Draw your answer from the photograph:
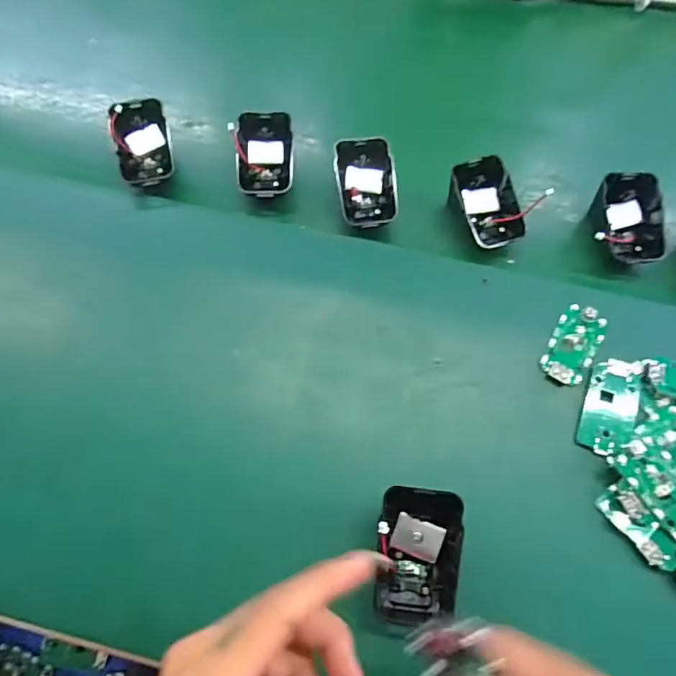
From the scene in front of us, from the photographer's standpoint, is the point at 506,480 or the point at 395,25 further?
the point at 395,25

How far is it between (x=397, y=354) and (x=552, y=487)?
12.8 cm

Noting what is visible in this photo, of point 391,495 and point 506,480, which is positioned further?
point 506,480

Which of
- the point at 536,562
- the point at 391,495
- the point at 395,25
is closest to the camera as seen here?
the point at 391,495

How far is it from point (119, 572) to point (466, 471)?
0.237 m

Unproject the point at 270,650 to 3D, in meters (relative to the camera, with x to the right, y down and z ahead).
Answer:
(-0.025, 0.117, 0.188)

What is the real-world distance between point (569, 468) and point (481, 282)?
141mm

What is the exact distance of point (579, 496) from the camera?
1.026ft

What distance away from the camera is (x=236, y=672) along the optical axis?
7.13 inches

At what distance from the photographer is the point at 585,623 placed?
11.43 inches

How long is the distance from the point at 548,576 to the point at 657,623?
63 millimetres

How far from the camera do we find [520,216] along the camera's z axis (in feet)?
1.256

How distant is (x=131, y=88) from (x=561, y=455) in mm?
488

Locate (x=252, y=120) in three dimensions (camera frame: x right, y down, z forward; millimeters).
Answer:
(-69, -175, 406)

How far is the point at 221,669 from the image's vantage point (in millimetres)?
181

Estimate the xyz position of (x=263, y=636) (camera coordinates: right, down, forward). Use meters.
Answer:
(-0.028, 0.112, 0.190)

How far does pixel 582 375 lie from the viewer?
0.341m

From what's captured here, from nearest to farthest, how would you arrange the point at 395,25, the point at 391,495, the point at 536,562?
the point at 391,495, the point at 536,562, the point at 395,25

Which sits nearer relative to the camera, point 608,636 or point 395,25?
point 608,636

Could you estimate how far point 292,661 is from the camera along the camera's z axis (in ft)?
0.737

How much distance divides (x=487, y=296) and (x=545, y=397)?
0.083m

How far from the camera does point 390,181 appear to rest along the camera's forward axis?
396 millimetres

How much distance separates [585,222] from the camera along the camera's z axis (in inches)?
16.27
